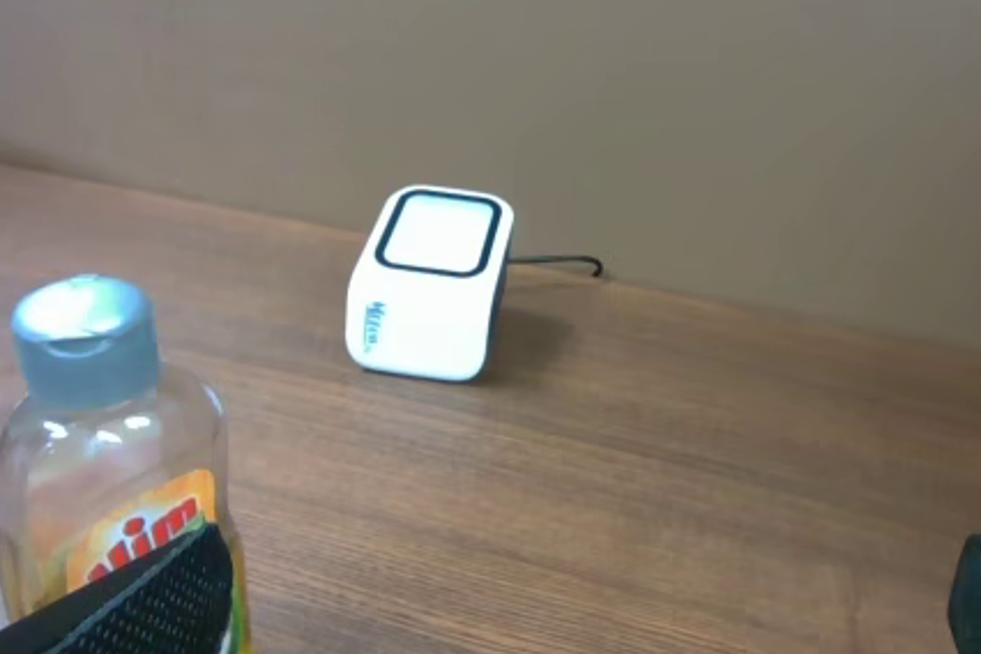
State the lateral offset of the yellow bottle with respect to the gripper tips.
128 millimeters to the left
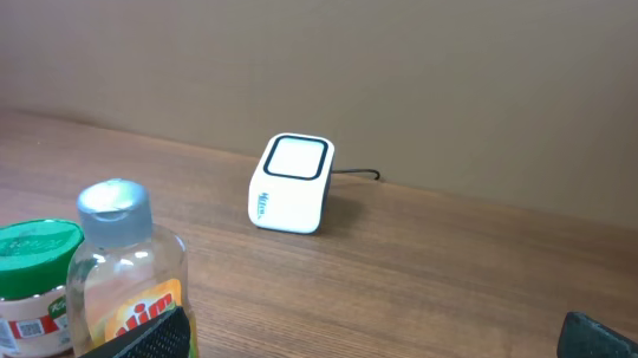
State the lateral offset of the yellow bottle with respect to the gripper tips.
128 millimeters to the left
